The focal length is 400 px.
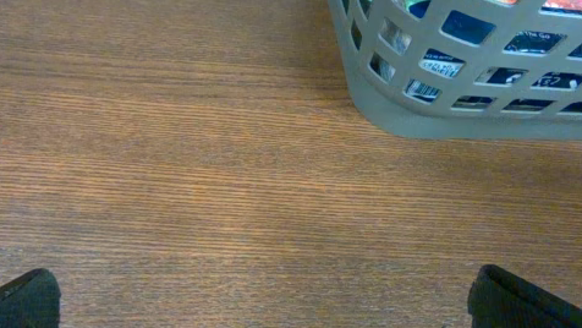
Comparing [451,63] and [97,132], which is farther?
[97,132]

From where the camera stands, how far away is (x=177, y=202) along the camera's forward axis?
0.209m

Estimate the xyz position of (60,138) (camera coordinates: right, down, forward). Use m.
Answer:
(-0.129, -0.014, 0.215)

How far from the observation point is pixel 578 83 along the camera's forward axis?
20.7cm

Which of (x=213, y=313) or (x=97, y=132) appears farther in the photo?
(x=97, y=132)

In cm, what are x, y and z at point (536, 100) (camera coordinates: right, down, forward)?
(13.8, -3.6, 22.7)

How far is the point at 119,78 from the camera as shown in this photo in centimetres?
24.4

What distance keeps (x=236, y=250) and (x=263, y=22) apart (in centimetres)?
17.7

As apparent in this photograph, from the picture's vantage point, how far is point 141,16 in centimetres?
27.6

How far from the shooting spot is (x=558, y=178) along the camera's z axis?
26.8 centimetres

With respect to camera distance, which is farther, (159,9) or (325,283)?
(159,9)

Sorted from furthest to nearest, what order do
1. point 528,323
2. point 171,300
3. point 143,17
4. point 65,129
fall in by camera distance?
point 143,17 → point 65,129 → point 171,300 → point 528,323

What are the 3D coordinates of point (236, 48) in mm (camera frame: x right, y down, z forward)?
(-39, -82, 276)

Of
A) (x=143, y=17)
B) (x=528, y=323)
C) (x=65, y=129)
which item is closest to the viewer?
(x=528, y=323)

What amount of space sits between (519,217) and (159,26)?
267 millimetres

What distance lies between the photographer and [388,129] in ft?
0.848

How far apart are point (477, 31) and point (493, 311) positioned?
0.135m

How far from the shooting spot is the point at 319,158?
241 mm

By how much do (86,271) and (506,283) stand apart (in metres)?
0.175

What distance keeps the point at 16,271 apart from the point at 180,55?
158 mm

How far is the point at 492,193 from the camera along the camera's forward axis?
25.0cm

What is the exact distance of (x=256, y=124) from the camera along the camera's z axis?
0.805 ft

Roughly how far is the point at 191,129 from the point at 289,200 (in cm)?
7.2
